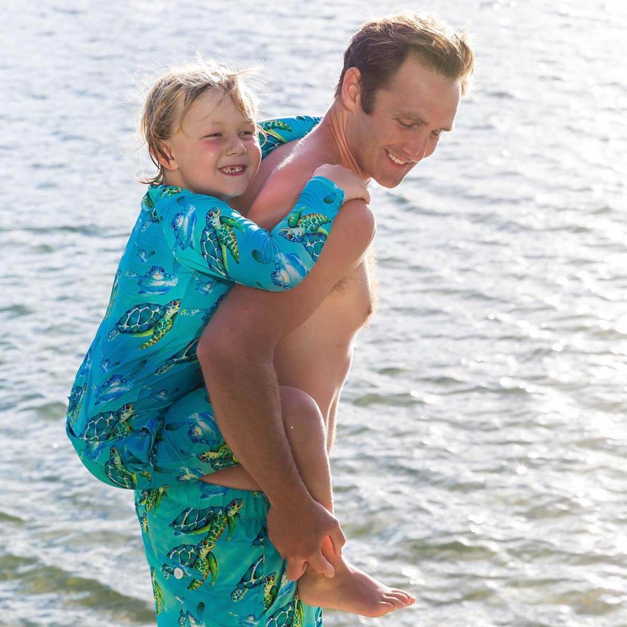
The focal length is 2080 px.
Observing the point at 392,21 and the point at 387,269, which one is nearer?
the point at 392,21

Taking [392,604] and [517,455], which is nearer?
[392,604]

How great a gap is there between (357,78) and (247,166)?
582 mm

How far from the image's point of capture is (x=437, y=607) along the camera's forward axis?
9.15 metres

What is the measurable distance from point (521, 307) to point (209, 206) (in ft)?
31.5

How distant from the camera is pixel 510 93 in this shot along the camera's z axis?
2333cm

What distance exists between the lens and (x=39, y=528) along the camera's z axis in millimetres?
10211

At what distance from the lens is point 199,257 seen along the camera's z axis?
457 centimetres

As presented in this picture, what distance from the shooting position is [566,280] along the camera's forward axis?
48.5 feet

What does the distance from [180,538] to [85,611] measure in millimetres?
4274

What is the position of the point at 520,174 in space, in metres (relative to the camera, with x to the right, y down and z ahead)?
(1.86, -1.25, 18.72)

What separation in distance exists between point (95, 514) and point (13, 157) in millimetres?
9794

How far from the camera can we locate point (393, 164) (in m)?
5.51

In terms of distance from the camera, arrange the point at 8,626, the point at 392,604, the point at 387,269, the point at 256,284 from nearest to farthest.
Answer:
1. the point at 256,284
2. the point at 392,604
3. the point at 8,626
4. the point at 387,269

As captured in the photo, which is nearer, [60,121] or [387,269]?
[387,269]

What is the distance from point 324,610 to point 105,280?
20.0 feet

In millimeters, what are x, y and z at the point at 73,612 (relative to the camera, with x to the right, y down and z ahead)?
(-1053, 1314, 9148)

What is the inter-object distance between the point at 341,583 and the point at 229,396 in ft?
2.83

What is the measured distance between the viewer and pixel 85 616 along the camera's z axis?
358 inches

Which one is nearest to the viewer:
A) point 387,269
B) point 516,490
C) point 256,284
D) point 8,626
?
point 256,284

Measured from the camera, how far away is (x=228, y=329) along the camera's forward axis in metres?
4.47

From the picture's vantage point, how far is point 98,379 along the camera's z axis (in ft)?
15.8

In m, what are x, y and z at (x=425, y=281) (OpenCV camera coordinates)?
(0.80, -0.23, 14.99)
